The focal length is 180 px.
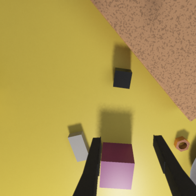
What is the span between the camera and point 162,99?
25.2cm

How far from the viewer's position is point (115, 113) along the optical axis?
0.27m

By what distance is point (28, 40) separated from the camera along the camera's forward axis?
0.24 m

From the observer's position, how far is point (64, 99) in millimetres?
266

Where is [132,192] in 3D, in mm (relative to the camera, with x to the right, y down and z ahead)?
(62, 169, 314)

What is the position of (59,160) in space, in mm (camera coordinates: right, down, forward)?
(-63, 103, 303)

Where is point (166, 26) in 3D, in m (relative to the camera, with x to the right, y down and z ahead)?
(0.071, -0.073, 0.179)

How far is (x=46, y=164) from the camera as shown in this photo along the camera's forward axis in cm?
30.8

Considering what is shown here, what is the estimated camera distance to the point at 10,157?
30.8cm

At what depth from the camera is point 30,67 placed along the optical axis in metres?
0.26

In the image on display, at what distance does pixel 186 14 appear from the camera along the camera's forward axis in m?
0.17

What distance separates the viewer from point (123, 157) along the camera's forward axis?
25.0cm
